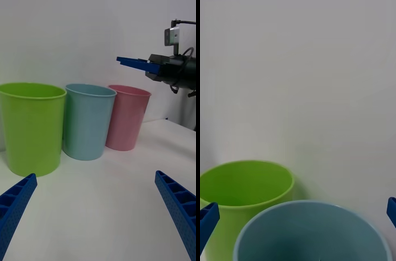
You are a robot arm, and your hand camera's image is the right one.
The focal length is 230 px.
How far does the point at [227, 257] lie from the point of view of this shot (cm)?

32.4 cm

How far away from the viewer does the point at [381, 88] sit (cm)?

25.8 cm

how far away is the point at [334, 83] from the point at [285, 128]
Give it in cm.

15.2 cm

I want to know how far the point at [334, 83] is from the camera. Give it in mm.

315 mm

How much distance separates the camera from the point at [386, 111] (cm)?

25.6 cm

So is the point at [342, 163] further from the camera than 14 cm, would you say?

yes

